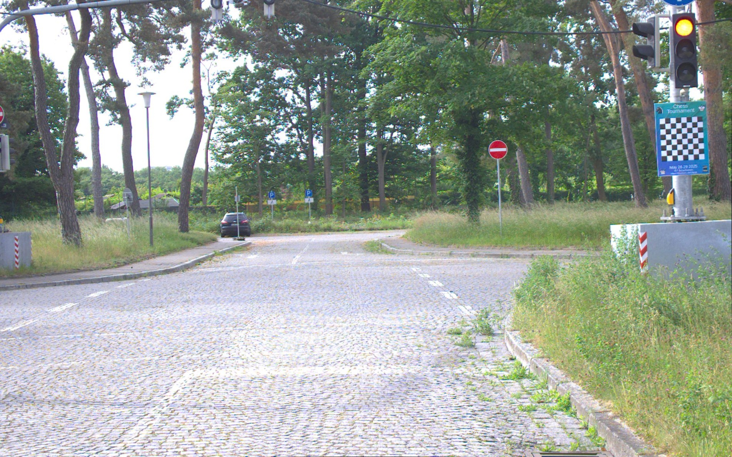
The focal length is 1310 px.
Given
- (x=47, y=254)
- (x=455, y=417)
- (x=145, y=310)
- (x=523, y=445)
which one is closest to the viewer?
(x=523, y=445)

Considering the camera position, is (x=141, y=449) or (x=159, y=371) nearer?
(x=141, y=449)

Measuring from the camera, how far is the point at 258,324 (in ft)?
54.8

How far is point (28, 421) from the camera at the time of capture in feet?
31.6

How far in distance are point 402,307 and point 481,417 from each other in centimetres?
943

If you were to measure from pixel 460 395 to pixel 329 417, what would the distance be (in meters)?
1.49

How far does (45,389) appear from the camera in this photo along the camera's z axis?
37.7 feet

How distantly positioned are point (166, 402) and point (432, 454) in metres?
2.94

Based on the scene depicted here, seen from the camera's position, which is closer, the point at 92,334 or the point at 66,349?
the point at 66,349

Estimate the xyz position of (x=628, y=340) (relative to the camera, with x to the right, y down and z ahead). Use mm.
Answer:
(2201, 962, 10860)

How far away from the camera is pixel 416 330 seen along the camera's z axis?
15.6m

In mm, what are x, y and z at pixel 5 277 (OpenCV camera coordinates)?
(-8401, 1258, 30625)

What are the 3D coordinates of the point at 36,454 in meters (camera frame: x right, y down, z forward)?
(-2.06, 1.45, 8.25)

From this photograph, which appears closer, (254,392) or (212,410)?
(212,410)

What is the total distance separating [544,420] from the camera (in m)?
9.44

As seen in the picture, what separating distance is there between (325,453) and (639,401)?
2.26 m

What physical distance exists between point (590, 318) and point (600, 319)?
1.21 ft

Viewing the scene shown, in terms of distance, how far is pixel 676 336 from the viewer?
10.4 metres

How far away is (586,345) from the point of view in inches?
431

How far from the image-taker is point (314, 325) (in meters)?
16.4

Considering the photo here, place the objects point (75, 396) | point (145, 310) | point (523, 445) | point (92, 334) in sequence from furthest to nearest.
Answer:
point (145, 310) → point (92, 334) → point (75, 396) → point (523, 445)

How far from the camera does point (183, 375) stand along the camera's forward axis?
1191cm

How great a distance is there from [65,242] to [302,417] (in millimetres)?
31423
